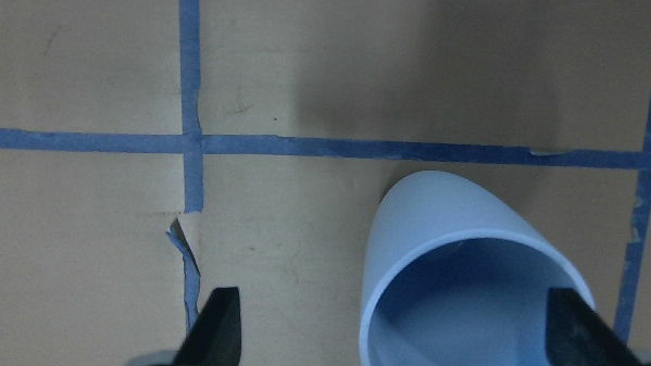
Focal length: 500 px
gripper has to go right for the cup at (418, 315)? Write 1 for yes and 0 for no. 1
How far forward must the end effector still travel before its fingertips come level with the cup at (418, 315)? 73 millimetres
